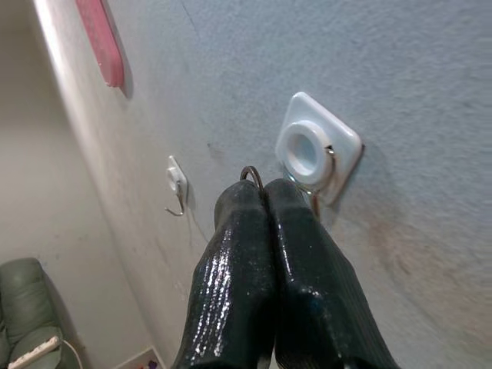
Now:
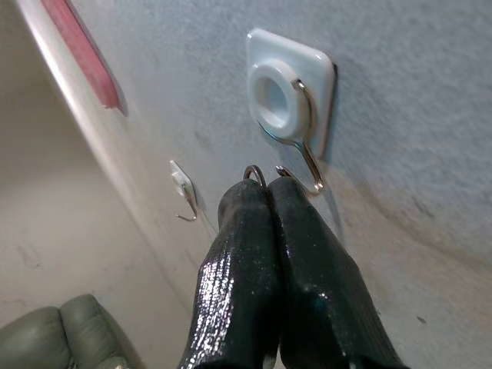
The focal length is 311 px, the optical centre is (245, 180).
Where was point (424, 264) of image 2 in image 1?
[392, 305]
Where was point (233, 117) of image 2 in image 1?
[254, 145]
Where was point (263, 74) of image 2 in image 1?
[300, 132]
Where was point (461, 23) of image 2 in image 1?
[463, 159]
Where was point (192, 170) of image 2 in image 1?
[192, 171]
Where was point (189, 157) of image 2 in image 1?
[192, 159]
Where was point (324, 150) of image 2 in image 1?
[334, 201]
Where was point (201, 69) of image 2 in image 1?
[234, 97]
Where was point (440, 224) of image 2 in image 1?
[413, 281]
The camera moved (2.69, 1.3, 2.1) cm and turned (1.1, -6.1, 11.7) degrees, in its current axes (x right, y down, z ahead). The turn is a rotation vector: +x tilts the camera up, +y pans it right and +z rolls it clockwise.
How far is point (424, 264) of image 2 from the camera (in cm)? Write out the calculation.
In image 1: (392, 305)
Lens distortion: small
Without the rotation = (392, 305) rotated by (-1.1, 6.1, -11.7) degrees = (461, 282)
Disparity in x = 461 - 424 = 37 px
Pixels from centre = 461 - 245 = 216 px
Depth = (focal length · move right - pixels from centre · move ahead) / disparity = (311 · 2.69 - 216 · 2.1) / 37 = (836.59 - 453.6) / 37 = 382.99 / 37 = 10.4 cm
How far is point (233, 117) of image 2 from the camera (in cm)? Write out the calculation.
In image 1: (254, 145)
Lens distortion: small
Without the rotation = (254, 145) rotated by (-1.1, 6.1, -11.7) degrees = (280, 146)
Disparity in x = 280 - 233 = 47 px
Pixels from centre = 280 - 245 = 35 px
Depth = (focal length · move right - pixels from centre · move ahead) / disparity = (311 · 2.69 - 35 · 2.1) / 47 = (836.59 - 73.5) / 47 = 763.09 / 47 = 16.2 cm
